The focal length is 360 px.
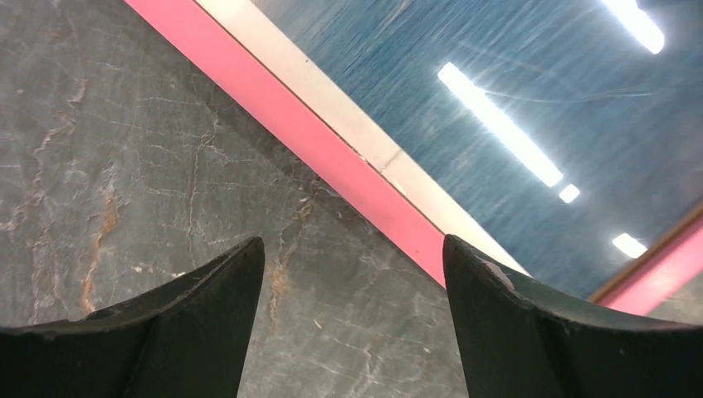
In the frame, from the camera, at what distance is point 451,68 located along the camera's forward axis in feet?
0.576

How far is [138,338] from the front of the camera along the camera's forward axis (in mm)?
64

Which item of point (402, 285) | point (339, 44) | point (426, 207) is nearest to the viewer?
point (339, 44)

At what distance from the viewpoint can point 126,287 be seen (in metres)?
0.210

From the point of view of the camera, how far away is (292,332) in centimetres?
22.0

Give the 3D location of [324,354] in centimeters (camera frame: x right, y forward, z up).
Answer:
(-1.7, 22.5, -9.8)

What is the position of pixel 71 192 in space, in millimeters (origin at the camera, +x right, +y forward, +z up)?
(-151, 195, 3)

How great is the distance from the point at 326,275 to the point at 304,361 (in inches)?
2.43

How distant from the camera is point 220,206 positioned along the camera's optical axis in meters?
0.199

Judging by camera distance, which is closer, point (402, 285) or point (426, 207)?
point (426, 207)

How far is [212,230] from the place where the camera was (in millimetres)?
202

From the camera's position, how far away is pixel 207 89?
18.3 centimetres

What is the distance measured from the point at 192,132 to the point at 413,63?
0.118m

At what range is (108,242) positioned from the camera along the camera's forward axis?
7.96 inches

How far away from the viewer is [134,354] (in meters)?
0.063

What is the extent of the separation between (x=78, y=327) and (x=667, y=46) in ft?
0.830

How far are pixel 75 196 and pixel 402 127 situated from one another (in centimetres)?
18.0

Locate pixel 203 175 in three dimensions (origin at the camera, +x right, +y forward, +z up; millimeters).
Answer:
(-79, 194, 13)

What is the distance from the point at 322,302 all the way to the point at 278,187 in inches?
2.91

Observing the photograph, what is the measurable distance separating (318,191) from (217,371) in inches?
4.46

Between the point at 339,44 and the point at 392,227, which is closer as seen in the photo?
the point at 339,44

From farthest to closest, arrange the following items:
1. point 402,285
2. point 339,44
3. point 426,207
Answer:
point 402,285, point 426,207, point 339,44

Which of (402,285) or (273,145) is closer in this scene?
(273,145)
